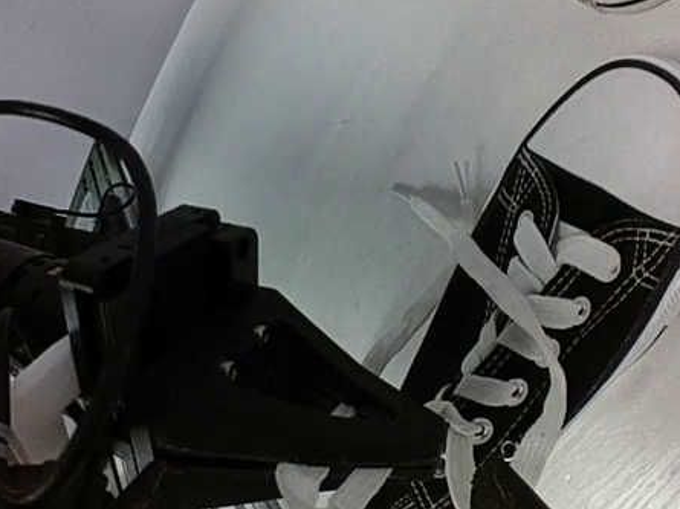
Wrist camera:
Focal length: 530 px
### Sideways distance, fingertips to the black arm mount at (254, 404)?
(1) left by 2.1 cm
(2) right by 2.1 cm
(1)

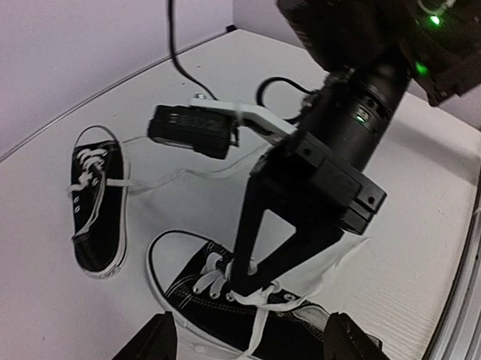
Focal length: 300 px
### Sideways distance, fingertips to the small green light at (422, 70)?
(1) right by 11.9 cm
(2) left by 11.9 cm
(1)

